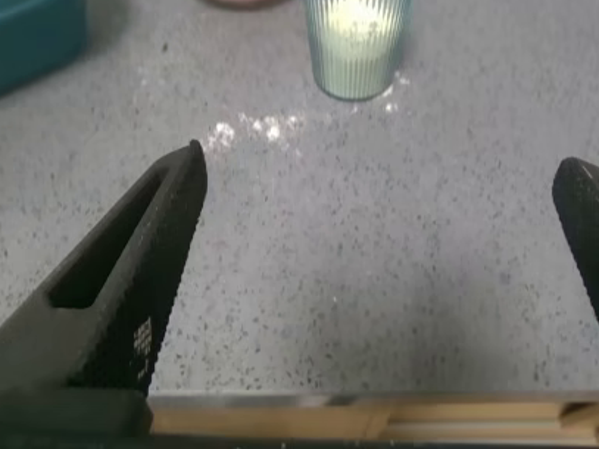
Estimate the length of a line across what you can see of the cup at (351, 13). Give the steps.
True span ~ 7.7 cm
Edges: (305, 13), (409, 13)
Span in the image = 409 - 305 = 104 px
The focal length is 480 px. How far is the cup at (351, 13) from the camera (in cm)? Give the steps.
Distance from the camera = focal length * true span / span in the image = 480 * 7.7 / 104 = 35.5 cm
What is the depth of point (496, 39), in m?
0.451
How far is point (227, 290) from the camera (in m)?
0.314
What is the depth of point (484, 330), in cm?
30.0
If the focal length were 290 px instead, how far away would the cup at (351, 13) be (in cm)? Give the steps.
Distance from the camera = focal length * true span / span in the image = 290 * 7.7 / 104 = 21.5 cm
